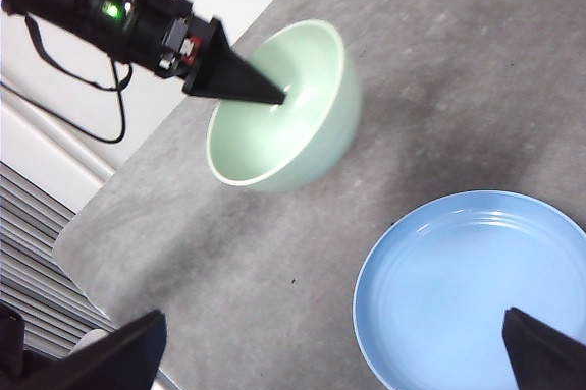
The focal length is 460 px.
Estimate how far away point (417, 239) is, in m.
0.43
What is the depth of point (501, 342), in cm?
35.6
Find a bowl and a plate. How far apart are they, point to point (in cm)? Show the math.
Bowl: at (290, 114), depth ≈ 41.9 cm
Plate: at (479, 302), depth ≈ 38.0 cm
Difference in the image plane ≈ 22.9 cm
Depth difference = 41.9 − 38.0 = 3.9 cm
Total distance = √(difference in the image plane² + depth difference²) = √(22.9² + 3.9²) = 23.2 cm
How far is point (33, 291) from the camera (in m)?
1.47
